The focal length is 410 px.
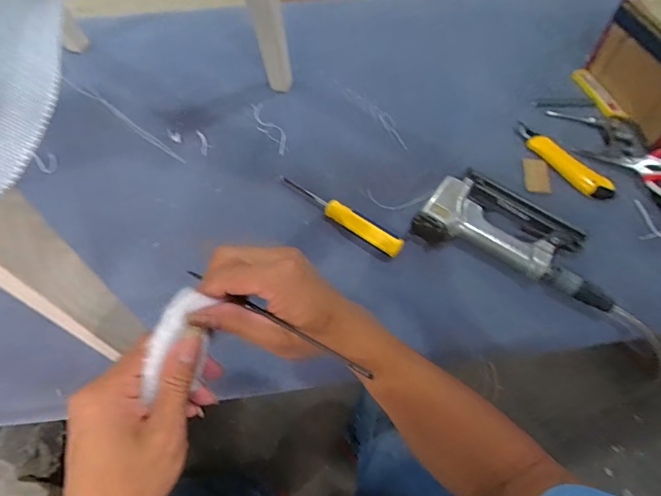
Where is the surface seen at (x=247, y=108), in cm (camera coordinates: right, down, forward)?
(-13.9, -23.5, 69.1)

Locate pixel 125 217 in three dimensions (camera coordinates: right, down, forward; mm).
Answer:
(-296, -44, 593)

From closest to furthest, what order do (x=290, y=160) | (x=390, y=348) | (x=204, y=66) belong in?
(x=390, y=348) < (x=290, y=160) < (x=204, y=66)

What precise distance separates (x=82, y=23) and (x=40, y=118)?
2.469ft

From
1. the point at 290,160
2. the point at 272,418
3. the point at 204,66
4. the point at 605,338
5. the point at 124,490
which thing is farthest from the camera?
the point at 272,418

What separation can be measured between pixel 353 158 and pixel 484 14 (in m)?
0.435

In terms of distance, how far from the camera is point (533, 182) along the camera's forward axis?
61.4 cm

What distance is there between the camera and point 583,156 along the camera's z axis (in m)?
0.647

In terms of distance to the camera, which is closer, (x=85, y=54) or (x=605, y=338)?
(x=605, y=338)

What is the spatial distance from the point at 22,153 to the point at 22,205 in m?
0.049

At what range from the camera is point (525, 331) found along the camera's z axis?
52.2 centimetres

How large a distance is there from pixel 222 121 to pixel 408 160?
0.306m

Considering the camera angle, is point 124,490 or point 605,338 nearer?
point 124,490

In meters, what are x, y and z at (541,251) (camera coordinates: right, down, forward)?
(0.266, 0.005, 0.519)

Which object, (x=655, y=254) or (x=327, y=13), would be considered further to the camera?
(x=327, y=13)

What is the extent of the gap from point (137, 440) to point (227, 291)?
0.329 ft

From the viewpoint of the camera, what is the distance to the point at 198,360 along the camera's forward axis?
0.915 feet

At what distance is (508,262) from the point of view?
52.8 cm

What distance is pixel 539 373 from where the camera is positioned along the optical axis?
1.208 meters

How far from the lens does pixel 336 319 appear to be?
0.307 m

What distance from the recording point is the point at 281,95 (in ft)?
2.347

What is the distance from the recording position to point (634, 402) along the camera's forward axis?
3.779ft

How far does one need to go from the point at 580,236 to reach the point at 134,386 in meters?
0.545
